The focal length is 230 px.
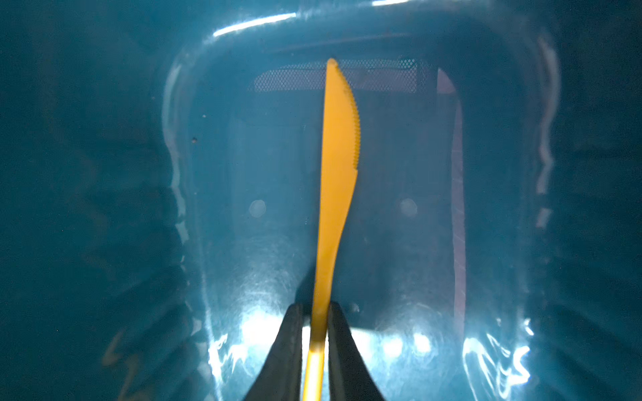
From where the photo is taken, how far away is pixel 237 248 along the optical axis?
3.69 inches

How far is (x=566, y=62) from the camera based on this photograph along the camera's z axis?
0.07 m

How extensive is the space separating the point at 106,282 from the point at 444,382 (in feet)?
0.42

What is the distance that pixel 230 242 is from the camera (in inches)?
3.68

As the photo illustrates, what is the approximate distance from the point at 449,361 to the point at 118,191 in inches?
5.33

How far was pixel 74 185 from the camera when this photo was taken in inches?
2.36

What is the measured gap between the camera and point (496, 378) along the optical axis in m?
0.09

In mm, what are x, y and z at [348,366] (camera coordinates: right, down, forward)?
(9, 46, 63)

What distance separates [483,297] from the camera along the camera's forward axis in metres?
0.09

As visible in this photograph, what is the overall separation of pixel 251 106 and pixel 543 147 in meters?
0.10

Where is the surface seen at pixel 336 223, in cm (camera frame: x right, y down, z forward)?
(0.8, 1.1, 8.6)

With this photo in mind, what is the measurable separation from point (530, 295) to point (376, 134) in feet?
0.26

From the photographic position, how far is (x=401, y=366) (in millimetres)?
94

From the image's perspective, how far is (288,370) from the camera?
2.50 inches
